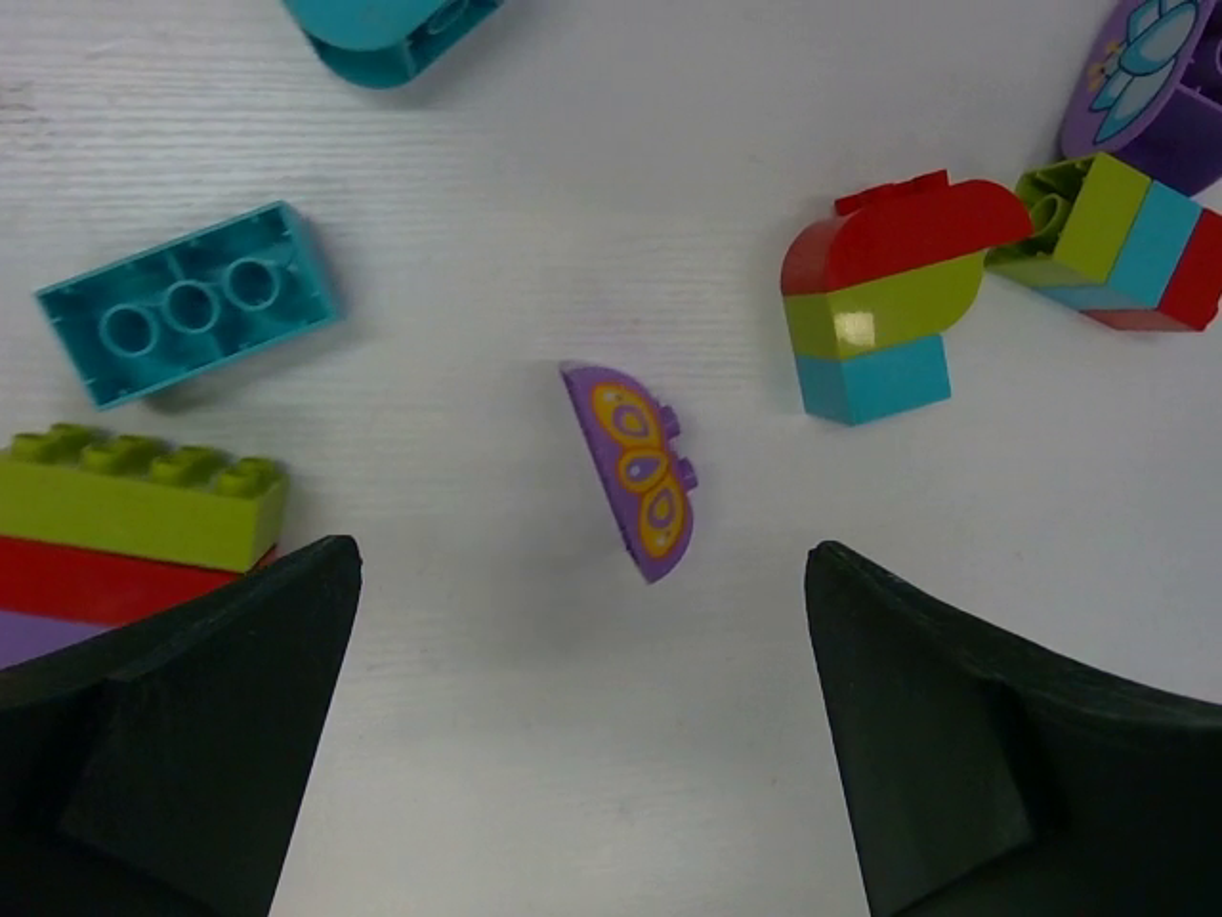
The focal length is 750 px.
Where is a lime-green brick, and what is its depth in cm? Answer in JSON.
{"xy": [79, 488], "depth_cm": 17.9}
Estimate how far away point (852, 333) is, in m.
0.202
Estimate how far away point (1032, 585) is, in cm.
26.3
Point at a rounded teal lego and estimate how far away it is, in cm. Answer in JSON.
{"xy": [375, 42], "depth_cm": 17.1}
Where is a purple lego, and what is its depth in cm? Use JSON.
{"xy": [631, 430], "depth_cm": 19.8}
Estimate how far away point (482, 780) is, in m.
0.244
